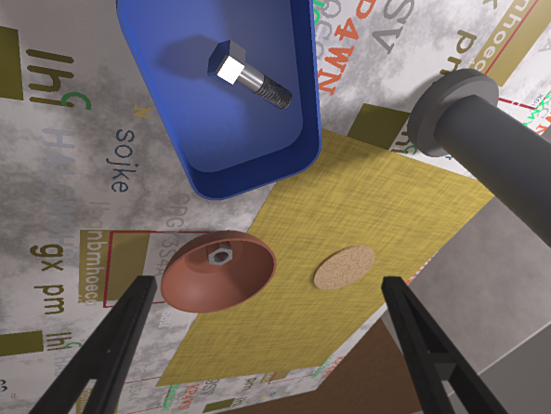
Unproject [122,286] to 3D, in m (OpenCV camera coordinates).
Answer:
(-0.167, 0.086, 0.390)

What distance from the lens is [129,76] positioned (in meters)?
0.246

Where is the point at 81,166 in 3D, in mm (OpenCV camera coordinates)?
(-152, -32, 279)

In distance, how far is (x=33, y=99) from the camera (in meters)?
0.236

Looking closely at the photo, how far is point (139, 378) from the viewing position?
544mm

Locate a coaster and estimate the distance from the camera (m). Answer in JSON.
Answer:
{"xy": [344, 267], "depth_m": 0.512}

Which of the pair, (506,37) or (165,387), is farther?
(165,387)

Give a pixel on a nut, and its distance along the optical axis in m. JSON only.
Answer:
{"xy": [220, 256], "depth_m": 0.394}

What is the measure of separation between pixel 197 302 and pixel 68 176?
0.198 metres

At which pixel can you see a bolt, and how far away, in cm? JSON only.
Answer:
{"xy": [236, 69], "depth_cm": 23.9}

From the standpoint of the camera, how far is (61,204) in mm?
296

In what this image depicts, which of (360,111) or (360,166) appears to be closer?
(360,111)

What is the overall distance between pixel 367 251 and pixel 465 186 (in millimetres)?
155

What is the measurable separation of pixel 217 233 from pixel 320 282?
0.224 m

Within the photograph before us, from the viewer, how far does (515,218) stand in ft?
2.629

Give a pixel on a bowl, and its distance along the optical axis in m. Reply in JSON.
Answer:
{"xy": [216, 282], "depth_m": 0.422}

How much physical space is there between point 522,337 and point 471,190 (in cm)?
49.4

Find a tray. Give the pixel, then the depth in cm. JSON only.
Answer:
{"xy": [215, 114], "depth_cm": 28.5}

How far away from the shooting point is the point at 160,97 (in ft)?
0.849

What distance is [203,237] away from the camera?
0.341 metres

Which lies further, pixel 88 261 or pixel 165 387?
pixel 165 387

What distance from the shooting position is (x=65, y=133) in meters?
0.258
